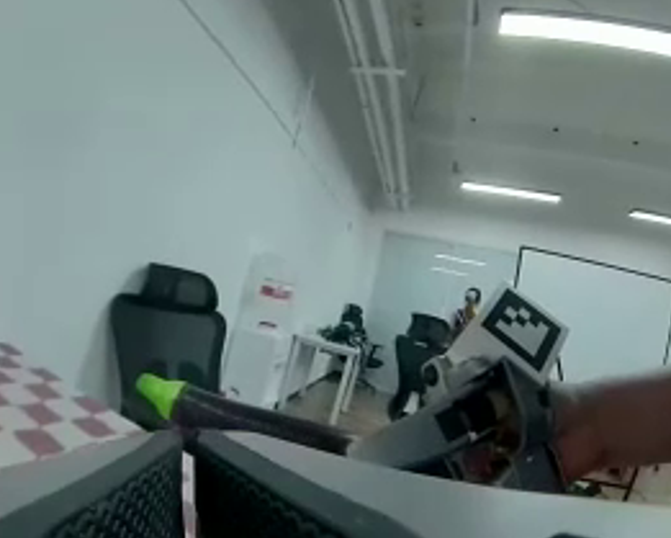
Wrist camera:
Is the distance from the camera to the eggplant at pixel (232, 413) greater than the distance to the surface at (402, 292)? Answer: no
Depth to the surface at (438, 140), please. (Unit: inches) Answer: 136.6 in
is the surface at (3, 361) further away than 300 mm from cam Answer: yes
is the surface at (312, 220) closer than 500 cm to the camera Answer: yes
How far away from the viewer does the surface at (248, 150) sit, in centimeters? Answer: 151.3 cm
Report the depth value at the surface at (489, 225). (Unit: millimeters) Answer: 3559 mm
